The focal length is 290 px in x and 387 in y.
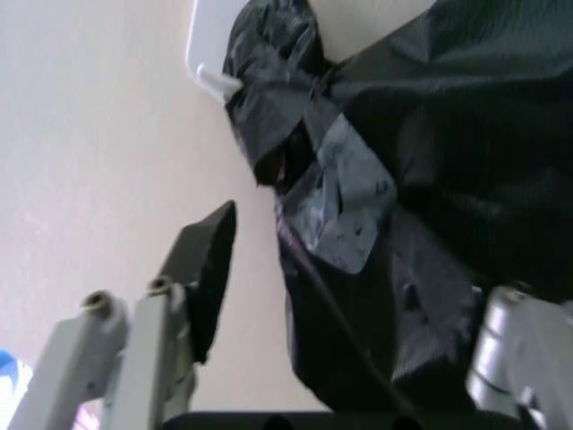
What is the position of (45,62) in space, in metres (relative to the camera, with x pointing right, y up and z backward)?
(-0.186, 0.091, -0.225)

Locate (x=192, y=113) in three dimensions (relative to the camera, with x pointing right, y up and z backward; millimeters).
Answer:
(-64, 55, -205)

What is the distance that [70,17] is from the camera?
202 millimetres

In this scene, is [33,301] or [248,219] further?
[33,301]

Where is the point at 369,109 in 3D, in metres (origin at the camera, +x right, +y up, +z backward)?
(0.033, 0.031, -0.112)

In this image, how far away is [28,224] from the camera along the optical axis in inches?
13.11

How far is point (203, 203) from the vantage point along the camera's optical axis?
23.7cm

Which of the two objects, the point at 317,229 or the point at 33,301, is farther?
the point at 33,301

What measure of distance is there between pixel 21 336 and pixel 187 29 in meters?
0.543

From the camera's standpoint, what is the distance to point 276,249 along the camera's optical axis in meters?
0.232

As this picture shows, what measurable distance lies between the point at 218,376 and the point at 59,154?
0.240 m

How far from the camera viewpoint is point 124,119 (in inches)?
8.89

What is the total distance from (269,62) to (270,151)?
0.032 m

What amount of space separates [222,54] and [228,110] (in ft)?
0.126

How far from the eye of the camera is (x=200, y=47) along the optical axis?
177mm

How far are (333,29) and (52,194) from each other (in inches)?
12.02

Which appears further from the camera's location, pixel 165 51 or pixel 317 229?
pixel 165 51

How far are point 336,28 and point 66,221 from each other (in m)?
0.312

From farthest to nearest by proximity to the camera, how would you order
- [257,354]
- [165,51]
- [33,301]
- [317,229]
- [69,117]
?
[33,301] > [257,354] > [69,117] > [165,51] > [317,229]

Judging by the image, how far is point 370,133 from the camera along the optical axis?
114 millimetres

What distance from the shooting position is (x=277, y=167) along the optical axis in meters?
0.139

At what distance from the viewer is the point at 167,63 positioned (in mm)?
194

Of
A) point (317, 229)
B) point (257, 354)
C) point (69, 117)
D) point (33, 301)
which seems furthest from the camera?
point (33, 301)
